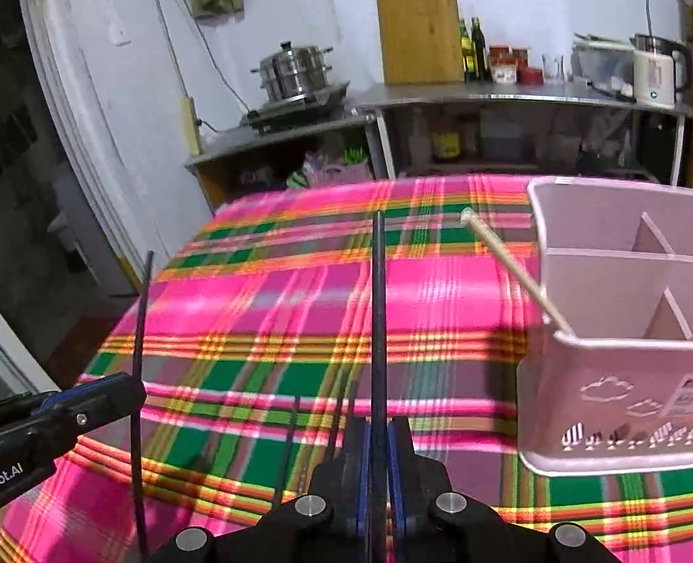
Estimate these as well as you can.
### Quick sanity check: the surface at (537, 442) more than 0.089 metres out from the camera?
yes

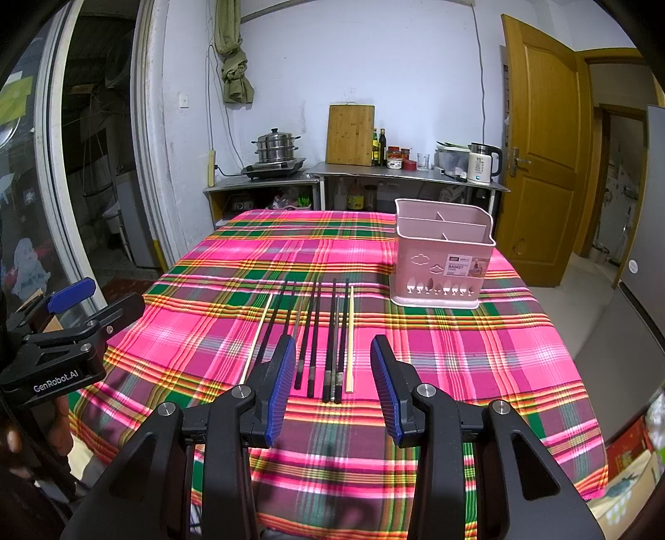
### Quick sanity check: the surface at (362, 61) more than 0.8 metres out from the camera?
yes

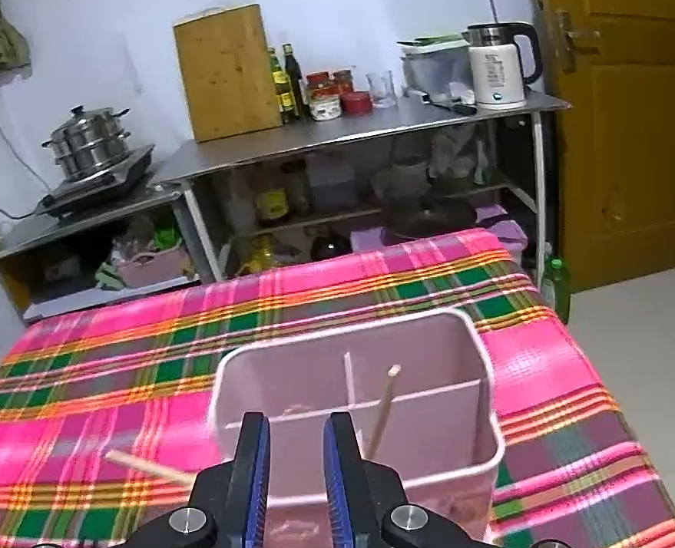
### Quick sanity check: the surface at (648, 255) more than 1 metre out from the camera?
yes

